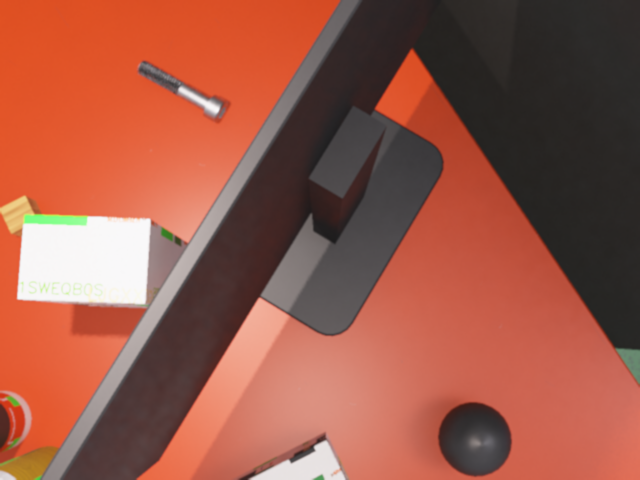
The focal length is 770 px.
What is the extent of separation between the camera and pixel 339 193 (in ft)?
1.586

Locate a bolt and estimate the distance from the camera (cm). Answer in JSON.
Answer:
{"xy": [185, 91], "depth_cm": 75.9}

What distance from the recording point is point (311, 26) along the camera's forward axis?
2.582 feet

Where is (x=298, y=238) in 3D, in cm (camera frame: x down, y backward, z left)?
(-0.1, -75.2, 2.1)

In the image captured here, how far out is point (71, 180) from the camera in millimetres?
769

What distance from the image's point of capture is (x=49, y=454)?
0.703m

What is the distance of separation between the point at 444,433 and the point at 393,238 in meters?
0.190

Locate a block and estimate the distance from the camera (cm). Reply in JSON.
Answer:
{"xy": [17, 213], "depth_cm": 73.8}

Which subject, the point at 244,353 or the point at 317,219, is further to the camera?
the point at 244,353

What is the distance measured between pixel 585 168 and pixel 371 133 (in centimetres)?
61.4

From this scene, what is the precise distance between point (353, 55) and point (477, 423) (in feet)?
1.338

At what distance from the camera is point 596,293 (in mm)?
1245

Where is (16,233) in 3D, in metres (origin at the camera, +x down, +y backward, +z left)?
(-0.006, -0.743, 0.294)

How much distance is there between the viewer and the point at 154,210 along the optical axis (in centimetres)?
76.6

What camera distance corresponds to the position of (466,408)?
2.288 ft

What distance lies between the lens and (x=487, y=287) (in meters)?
0.756

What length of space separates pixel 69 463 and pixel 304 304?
448mm

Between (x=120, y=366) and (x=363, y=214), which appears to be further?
(x=363, y=214)

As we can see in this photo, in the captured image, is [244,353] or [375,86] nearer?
[375,86]
